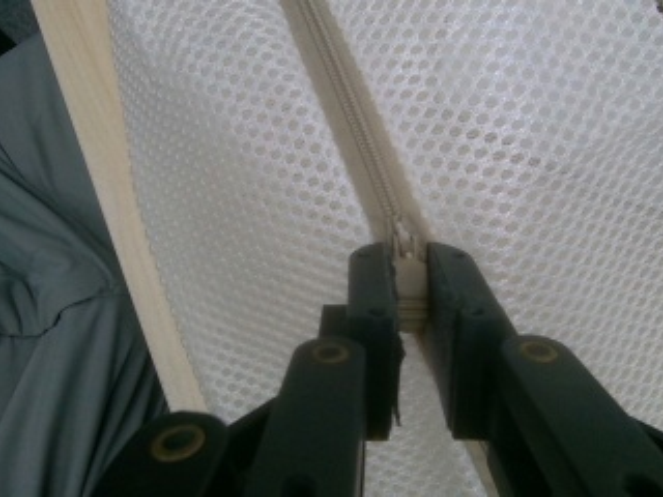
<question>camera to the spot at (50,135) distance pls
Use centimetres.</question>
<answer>25.5</answer>
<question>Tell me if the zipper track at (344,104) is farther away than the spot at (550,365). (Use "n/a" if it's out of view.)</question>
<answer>yep</answer>
